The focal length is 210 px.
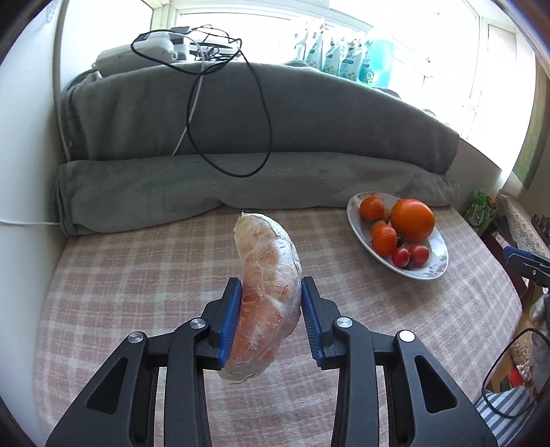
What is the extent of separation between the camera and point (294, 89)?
0.789 ft

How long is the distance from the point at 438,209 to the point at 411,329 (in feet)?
1.204

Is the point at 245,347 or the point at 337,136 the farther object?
the point at 337,136

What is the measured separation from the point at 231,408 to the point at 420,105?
69.17 inches

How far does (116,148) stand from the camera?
0.226 m

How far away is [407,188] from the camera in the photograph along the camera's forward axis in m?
0.358

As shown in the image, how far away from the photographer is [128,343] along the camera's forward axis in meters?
0.060

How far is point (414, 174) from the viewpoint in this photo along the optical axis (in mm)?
352

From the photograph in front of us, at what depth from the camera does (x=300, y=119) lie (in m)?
0.274

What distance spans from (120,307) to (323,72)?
79.6 cm

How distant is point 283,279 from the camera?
10.7 centimetres

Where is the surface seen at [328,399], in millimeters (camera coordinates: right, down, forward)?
(48, 142, 130)

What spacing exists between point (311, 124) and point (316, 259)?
19.3cm

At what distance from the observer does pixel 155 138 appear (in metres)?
0.241

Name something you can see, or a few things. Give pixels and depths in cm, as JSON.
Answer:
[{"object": "wrapped pomelo segment", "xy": [266, 274], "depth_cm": 10.9}, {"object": "checked cloth", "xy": [138, 274], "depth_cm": 19.5}]

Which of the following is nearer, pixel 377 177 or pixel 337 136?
pixel 337 136

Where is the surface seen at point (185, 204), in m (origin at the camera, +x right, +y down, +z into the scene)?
(-0.109, -0.032, 0.254)
